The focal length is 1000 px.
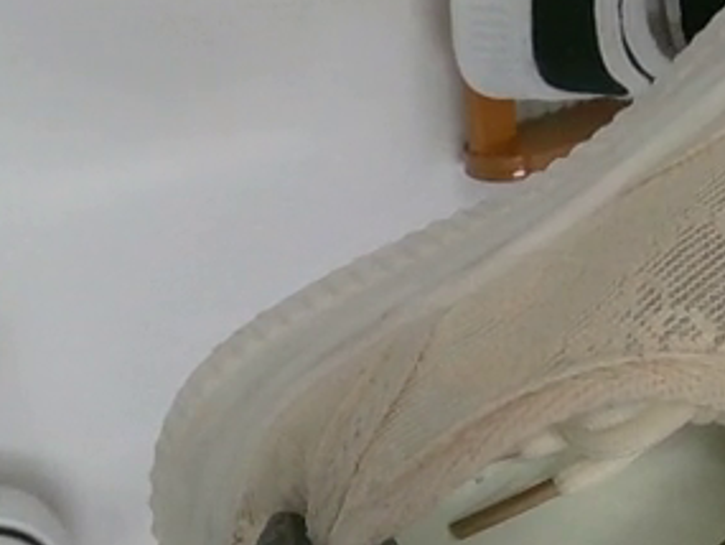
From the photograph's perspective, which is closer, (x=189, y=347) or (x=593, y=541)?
(x=593, y=541)

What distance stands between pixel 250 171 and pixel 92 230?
0.217 feet

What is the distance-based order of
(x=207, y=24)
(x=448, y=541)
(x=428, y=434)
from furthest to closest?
(x=207, y=24), (x=448, y=541), (x=428, y=434)

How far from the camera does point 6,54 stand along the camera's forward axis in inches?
13.44

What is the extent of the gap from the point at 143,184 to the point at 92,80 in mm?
42

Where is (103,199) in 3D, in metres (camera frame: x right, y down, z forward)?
(-0.095, -0.026, 0.371)

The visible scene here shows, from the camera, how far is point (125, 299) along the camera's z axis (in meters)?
0.385

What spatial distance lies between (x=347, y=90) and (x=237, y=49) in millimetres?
51

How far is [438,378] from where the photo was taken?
125 millimetres

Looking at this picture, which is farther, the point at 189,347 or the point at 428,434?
the point at 189,347

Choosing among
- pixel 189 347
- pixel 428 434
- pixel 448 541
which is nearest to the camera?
pixel 428 434

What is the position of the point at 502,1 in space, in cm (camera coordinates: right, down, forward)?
(4.9, -9.4, 36.4)

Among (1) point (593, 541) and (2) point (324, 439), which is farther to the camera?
(1) point (593, 541)

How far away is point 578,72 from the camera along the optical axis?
1.186 feet

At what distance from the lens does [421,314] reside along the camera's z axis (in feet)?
0.429

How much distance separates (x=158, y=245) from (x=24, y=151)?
6.1cm

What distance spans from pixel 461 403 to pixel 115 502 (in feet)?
1.037

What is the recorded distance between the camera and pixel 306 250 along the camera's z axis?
42.1 cm

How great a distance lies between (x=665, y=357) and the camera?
12.2 centimetres

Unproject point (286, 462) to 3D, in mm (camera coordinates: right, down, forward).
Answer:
(-10, 25, 130)

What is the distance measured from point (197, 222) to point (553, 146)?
0.150 metres

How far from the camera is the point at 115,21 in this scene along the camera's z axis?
0.358 m

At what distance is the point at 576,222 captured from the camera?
0.133 metres
